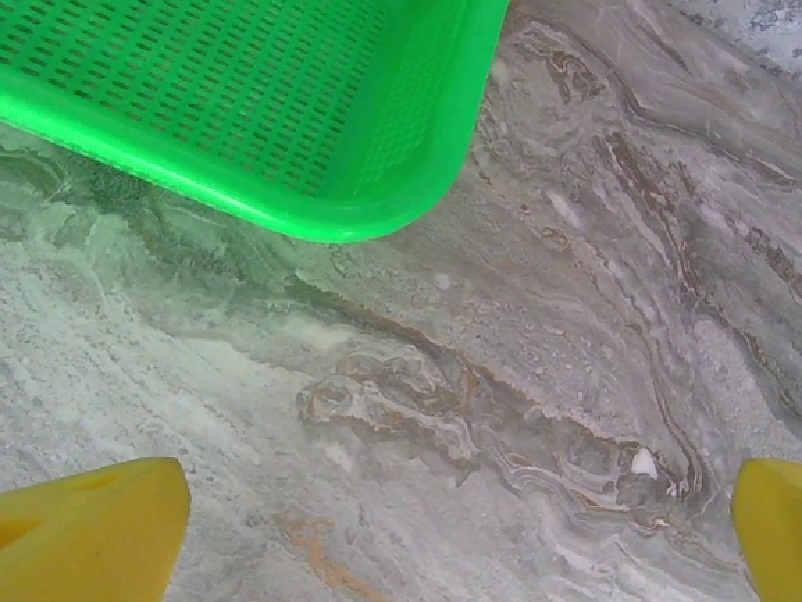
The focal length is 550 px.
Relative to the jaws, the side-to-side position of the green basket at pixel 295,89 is 9 centimetres to the left.
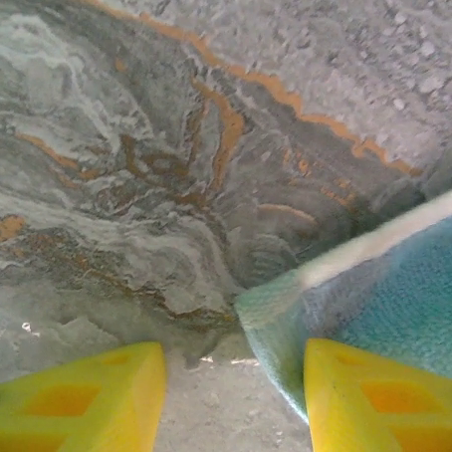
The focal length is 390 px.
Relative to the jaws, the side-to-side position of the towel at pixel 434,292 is 5 centimetres to the right.
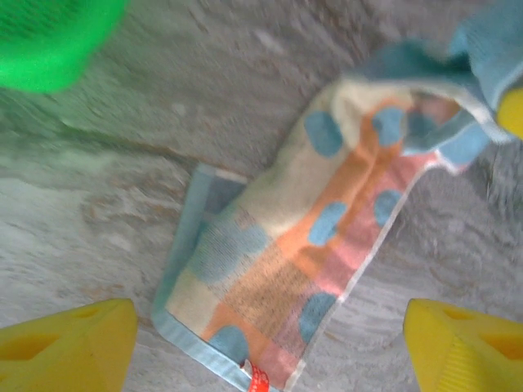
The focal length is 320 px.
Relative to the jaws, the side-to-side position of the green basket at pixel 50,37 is 11 centimetres to the left.
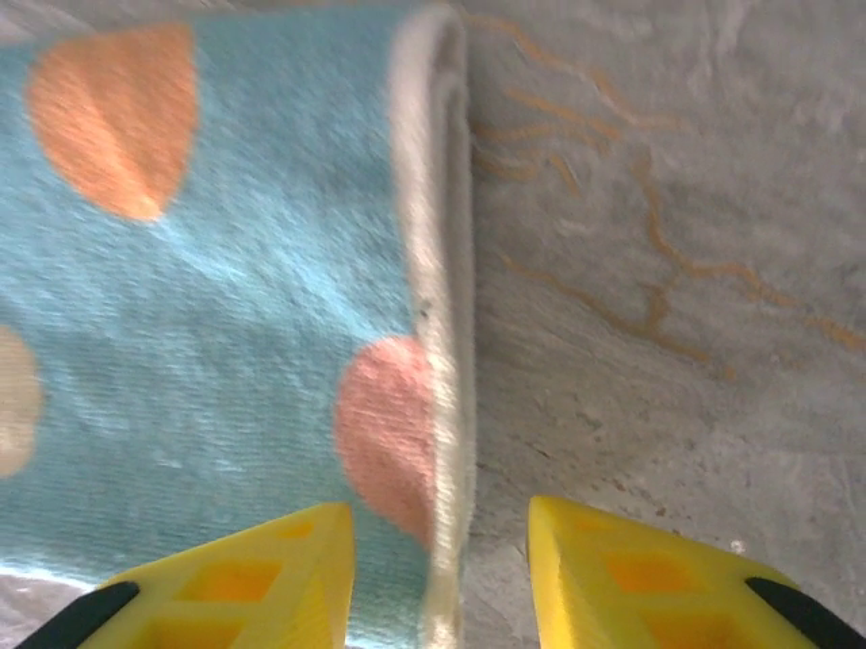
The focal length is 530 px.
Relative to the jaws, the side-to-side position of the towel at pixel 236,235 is 4 centimetres to the left.
